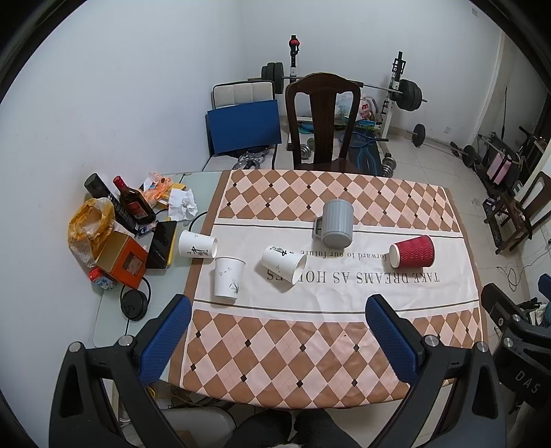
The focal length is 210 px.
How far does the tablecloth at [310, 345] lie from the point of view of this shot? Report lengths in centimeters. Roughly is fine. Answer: 41cm
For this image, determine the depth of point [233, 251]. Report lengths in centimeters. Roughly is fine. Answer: 55cm
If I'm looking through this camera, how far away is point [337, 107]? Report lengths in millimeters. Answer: 1802mm
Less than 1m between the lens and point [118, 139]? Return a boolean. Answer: true
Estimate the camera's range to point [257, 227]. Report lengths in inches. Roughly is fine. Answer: 23in
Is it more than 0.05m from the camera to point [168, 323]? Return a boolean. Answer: true
